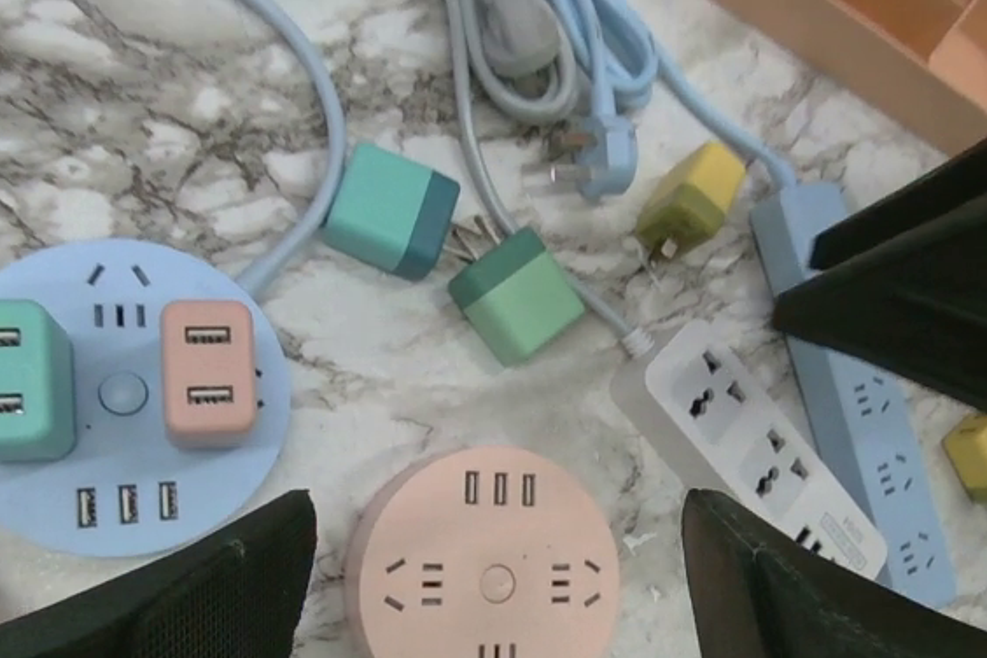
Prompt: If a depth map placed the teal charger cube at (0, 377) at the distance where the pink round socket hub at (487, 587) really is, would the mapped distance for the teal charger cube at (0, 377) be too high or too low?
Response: too high

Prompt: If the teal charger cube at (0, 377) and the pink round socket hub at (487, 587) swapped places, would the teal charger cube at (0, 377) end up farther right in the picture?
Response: yes

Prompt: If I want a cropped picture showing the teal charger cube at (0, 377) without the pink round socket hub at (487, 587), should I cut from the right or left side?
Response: right

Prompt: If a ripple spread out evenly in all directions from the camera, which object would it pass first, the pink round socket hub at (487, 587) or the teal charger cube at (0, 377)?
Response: the teal charger cube

